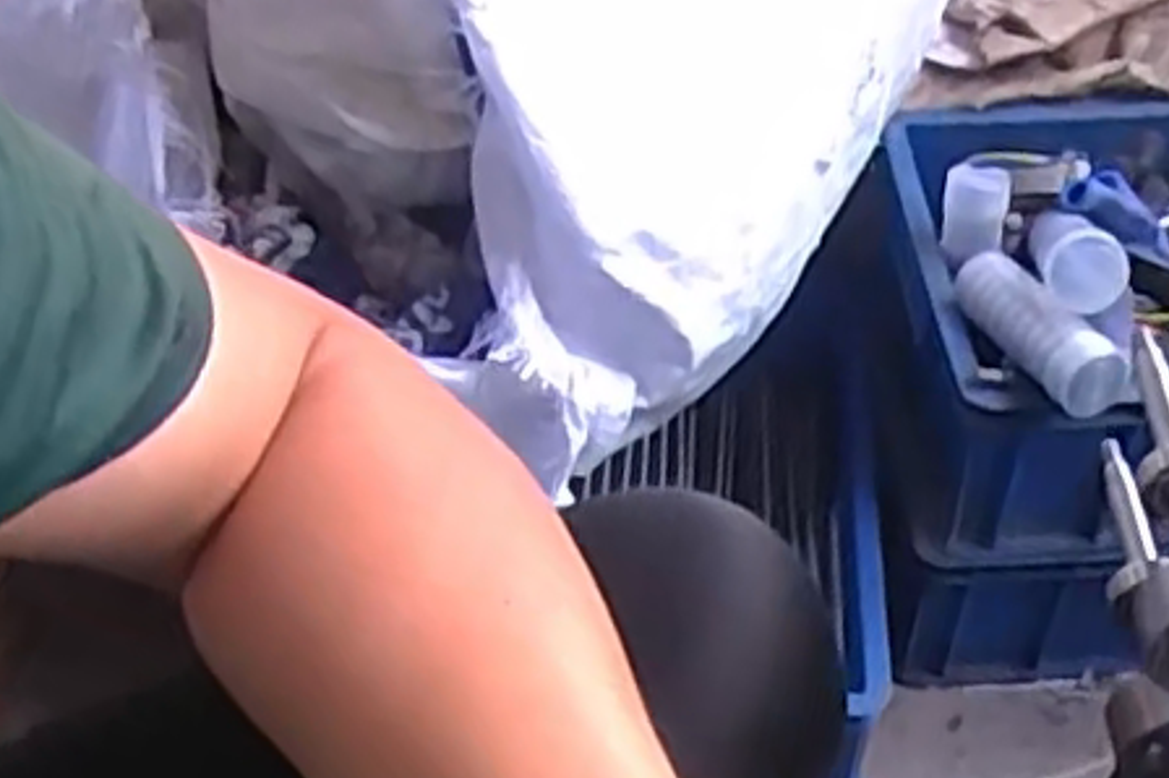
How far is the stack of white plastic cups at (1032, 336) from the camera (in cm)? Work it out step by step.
Opposite edges: (964, 262), (1118, 407)
True span: about 12.1 cm
Span in the image = sqrt((1118 - 964)^2 + (407 - 262)^2) = 212 px
Focal length: about 1450 px
Depth = focal length * true span / span in the image = 1450 * 12.1 / 212 = 82.8 cm
